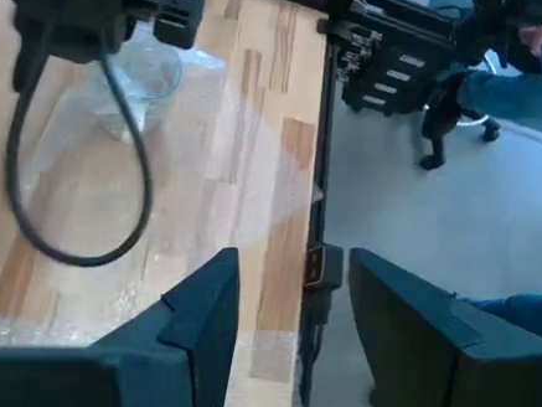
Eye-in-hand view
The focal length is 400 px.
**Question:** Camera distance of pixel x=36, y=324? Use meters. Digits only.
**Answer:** 0.38

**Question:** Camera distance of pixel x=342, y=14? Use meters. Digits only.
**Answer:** 0.63

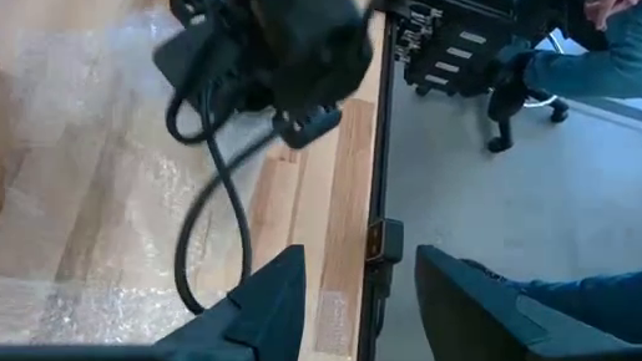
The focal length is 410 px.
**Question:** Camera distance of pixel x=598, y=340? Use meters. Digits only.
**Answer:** 0.06

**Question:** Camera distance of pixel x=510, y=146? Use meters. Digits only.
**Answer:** 1.55

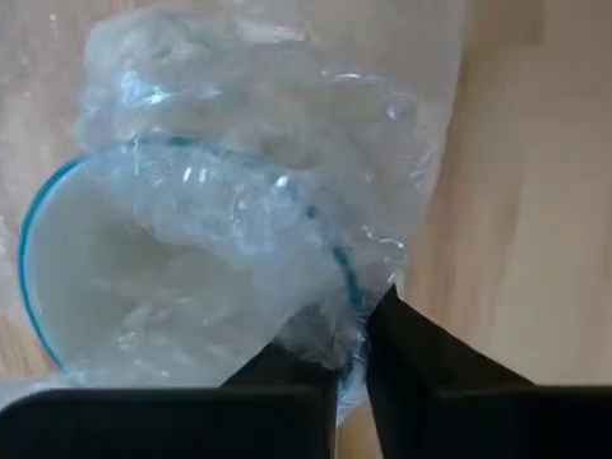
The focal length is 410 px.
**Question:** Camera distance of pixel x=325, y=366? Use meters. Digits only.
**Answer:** 0.06

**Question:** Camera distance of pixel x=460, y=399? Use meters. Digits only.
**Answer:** 0.05

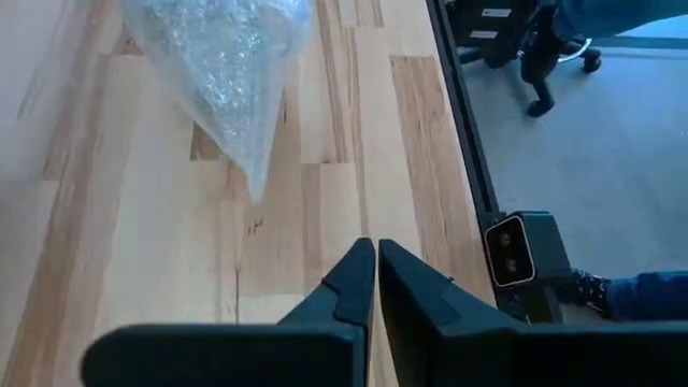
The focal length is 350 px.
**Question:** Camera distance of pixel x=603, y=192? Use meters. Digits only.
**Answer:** 1.22

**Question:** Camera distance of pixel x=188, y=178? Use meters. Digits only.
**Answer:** 0.27

